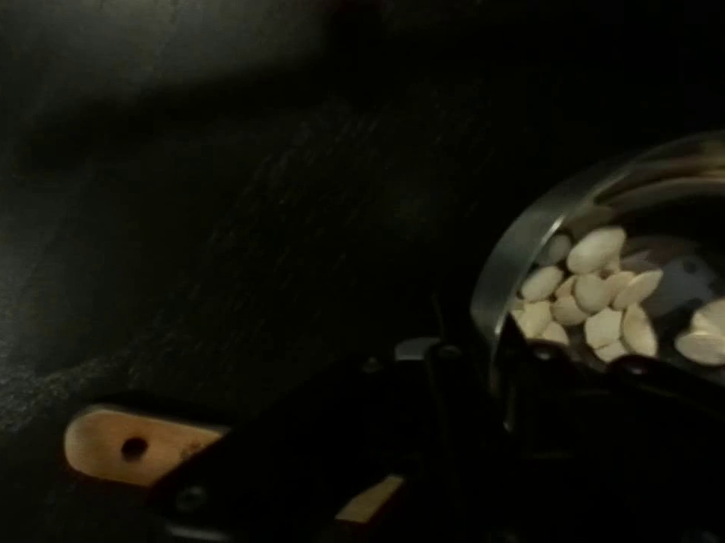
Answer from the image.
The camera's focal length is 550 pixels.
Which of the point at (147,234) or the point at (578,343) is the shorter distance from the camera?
the point at (147,234)
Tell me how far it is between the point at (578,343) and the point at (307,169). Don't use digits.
eleven centimetres
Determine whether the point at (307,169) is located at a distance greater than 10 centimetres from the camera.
yep
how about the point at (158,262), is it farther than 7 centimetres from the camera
yep
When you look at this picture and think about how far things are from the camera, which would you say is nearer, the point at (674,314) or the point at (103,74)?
the point at (103,74)
